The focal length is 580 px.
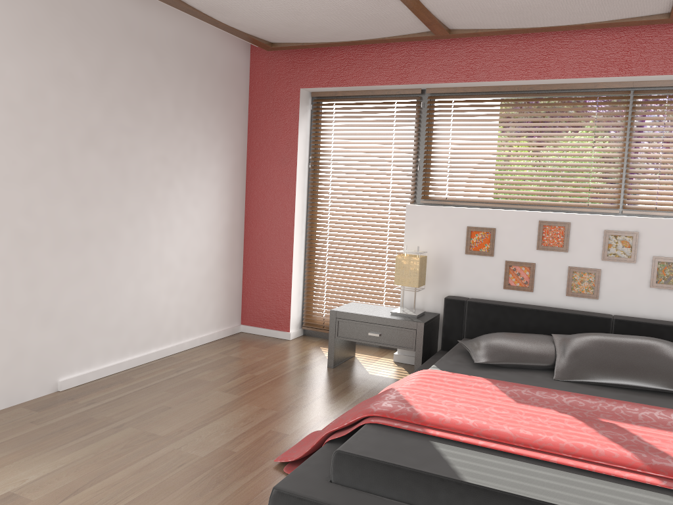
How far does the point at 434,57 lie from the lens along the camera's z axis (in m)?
4.29

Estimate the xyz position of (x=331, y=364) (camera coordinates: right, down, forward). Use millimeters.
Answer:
(-36, 810, 4212)

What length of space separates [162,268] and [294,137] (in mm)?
1536

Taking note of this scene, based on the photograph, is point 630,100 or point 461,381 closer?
point 461,381

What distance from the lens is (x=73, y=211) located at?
11.4ft

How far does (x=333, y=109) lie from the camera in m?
4.92

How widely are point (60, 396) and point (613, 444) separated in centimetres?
290

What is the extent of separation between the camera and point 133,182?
3879 millimetres

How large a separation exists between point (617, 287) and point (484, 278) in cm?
85

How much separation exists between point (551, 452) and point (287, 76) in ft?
12.0

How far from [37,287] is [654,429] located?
3179 mm

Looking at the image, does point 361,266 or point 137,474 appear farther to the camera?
point 361,266

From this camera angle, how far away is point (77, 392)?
3.47 metres

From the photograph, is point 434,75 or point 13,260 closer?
point 13,260

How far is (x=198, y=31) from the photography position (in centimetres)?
433

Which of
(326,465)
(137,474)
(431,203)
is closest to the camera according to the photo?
(326,465)

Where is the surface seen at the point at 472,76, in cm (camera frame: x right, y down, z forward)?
(97, -126, 419)

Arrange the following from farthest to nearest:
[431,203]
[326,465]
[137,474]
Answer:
[431,203] → [137,474] → [326,465]

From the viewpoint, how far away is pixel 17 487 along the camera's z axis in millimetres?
2359

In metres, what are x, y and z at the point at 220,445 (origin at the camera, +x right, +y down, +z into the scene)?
(-0.57, 0.94, 2.84)

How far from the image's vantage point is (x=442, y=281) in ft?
14.0

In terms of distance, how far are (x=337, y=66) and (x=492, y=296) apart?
2152mm

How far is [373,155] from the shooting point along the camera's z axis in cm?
474
